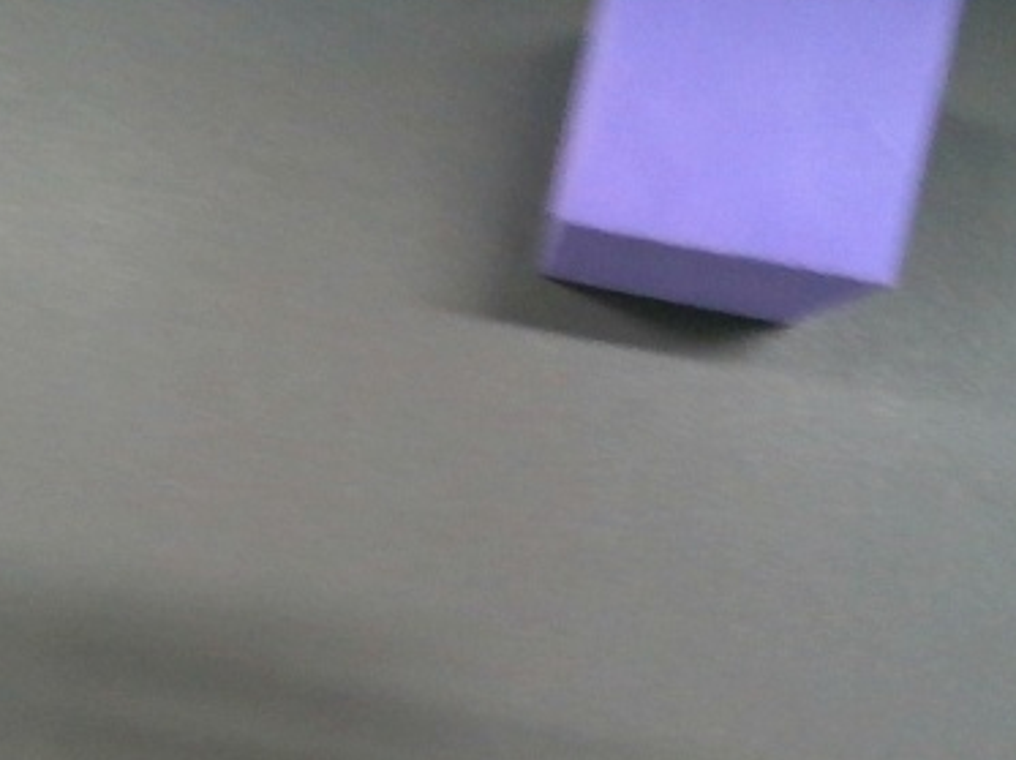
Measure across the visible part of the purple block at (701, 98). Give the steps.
Physical size ≈ 6.6 cm
Opposite edges: (576, 72), (930, 148)
Size in pixels = √((930 - 576)² + (148 - 72)²) = 362 px
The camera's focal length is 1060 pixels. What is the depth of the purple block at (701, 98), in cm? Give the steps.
Depth = focal length × physical size / size in pixels = 1060 × 6.6 / 362 = 19.3 cm
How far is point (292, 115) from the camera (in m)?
0.257
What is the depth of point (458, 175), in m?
0.255
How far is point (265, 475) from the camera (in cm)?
26.4
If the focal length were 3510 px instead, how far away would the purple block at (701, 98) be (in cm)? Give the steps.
Depth = focal length × physical size / size in pixels = 3510 × 6.6 / 362 = 64.0 cm
